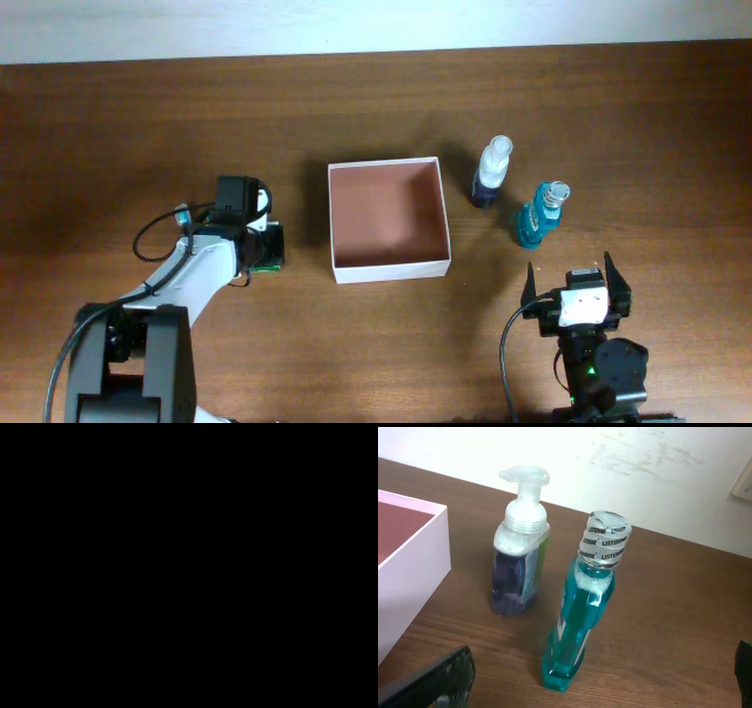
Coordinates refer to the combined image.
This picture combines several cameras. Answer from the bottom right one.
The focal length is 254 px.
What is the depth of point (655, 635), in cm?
34.8
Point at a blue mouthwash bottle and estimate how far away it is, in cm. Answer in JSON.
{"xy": [585, 610], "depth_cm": 18.8}
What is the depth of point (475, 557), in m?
0.38
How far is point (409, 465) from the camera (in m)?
0.56
